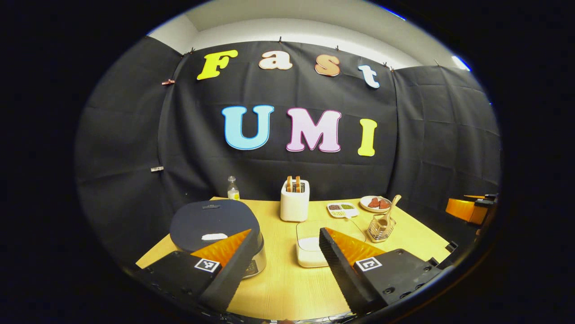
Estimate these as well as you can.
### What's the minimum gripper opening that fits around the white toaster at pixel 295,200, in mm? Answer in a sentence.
The physical width of the white toaster at pixel 295,200 comes out to 116 millimetres.

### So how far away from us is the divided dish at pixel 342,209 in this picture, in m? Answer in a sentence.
The camera sees the divided dish at pixel 342,209 at a depth of 0.672 metres.

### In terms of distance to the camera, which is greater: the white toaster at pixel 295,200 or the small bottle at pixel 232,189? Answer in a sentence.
Between the white toaster at pixel 295,200 and the small bottle at pixel 232,189, the more distant from the lens is the small bottle.

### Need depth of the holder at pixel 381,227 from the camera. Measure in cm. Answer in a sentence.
The camera is separated from the holder at pixel 381,227 by 35.5 centimetres.

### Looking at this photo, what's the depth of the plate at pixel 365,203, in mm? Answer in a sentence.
In this image, the depth of the plate at pixel 365,203 is roughly 715 millimetres.

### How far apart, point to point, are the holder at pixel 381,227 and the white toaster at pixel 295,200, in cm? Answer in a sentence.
The distance of the holder at pixel 381,227 from the white toaster at pixel 295,200 is about 35.0 centimetres.

